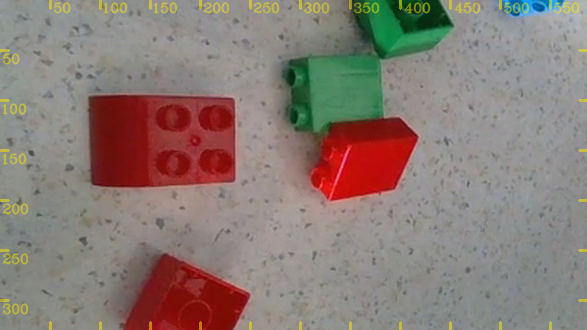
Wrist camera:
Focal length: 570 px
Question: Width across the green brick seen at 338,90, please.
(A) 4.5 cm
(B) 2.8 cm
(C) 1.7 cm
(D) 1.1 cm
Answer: (B)

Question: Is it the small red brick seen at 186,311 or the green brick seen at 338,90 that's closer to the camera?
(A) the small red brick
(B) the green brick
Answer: (A)

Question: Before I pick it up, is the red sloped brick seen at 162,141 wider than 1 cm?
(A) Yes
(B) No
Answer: (A)

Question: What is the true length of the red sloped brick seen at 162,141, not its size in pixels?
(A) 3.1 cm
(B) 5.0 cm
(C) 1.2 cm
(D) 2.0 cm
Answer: (B)

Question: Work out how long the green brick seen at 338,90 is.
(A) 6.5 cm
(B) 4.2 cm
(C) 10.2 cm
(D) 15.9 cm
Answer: (B)

